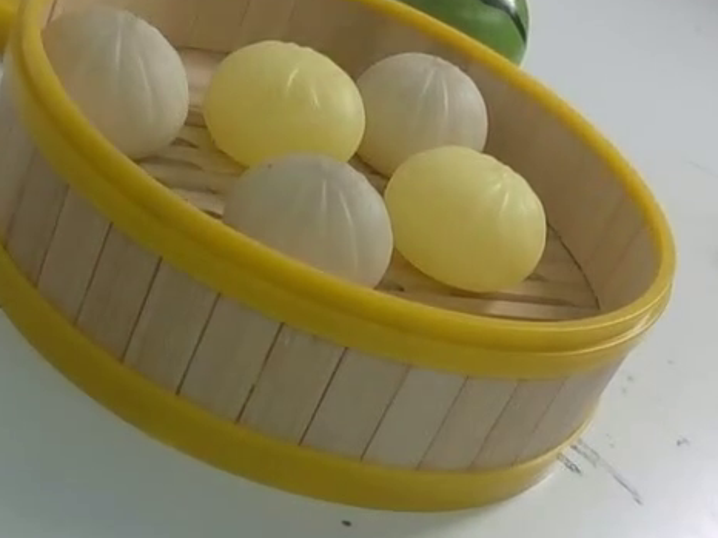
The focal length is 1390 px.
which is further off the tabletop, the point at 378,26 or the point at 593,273 The point at 378,26
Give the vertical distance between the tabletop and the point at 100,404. 0.000 meters
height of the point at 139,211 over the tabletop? 0.059 meters
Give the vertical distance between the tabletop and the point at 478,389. 0.046 meters
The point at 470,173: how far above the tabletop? 0.062 meters
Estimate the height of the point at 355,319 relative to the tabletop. 0.059 meters
